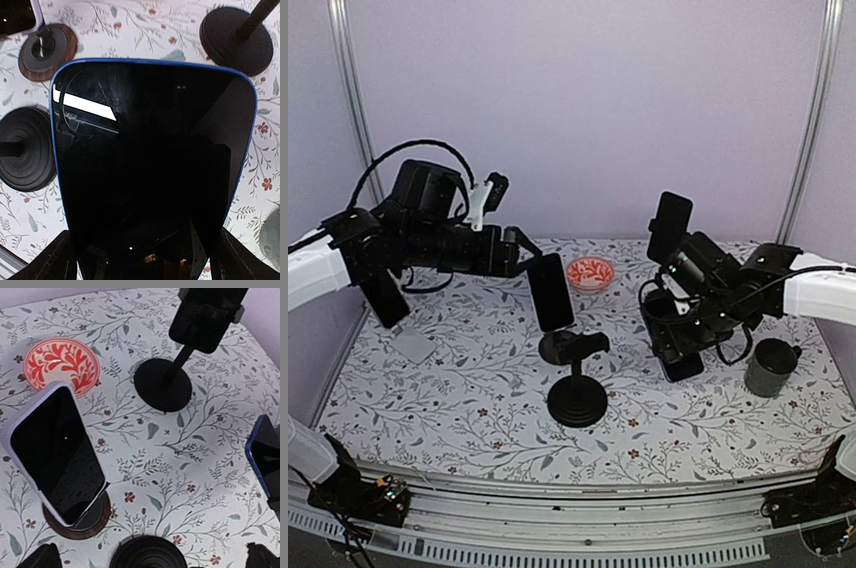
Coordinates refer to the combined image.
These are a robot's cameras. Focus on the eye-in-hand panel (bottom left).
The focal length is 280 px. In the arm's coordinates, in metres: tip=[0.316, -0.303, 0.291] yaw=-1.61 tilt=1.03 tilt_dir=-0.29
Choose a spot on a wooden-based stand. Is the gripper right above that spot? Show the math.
Wooden-based stand: at (96, 522)
Where the gripper would land: (70, 564)
Gap right in the picture ≈ 0.030 m
Gap up in the picture ≈ 0.059 m
Picture right, in the arm's axes = (cos(yaw), sin(yaw)) = (cos(-1.61), sin(-1.61)) = (-0.039, -0.999)
Picture up, in the arm's axes = (-sin(yaw), cos(yaw)) = (0.999, -0.039)
Move = gap right × picture right + gap up × picture up = 0.030 × (-0.039, -0.999) + 0.059 × (0.999, -0.039) = (0.058, -0.032) m
New position = tip + move = (0.316, -0.303) + (0.058, -0.032) = (0.374, -0.335) m
Distance to move = √(0.058² + (-0.032)²) = 0.066 m
Lined up (within 0.02 m)? 0.066 ≥ 0.02, so no
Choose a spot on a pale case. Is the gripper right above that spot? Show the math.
Pale case: at (59, 450)
Where the gripper would land: (70, 564)
Gap right in the picture ≈ -0.035 m
Gap up in the picture ≈ 0.093 m
Picture right, in the arm's axes = (cos(yaw), sin(yaw)) = (cos(-1.61), sin(-1.61)) = (-0.039, -0.999)
Picture up, in the arm's axes = (-sin(yaw), cos(yaw)) = (0.999, -0.039)
Move = gap right × picture right + gap up × picture up = -0.035 × (-0.039, -0.999) + 0.093 × (0.999, -0.039) = (0.094, 0.031) m
New position = tip + move = (0.316, -0.303) + (0.094, 0.031) = (0.410, -0.272) m
Distance to move = √(0.094² + 0.031²) = 0.099 m
Lined up (within 0.02 m)? 0.099 ≥ 0.02, so no
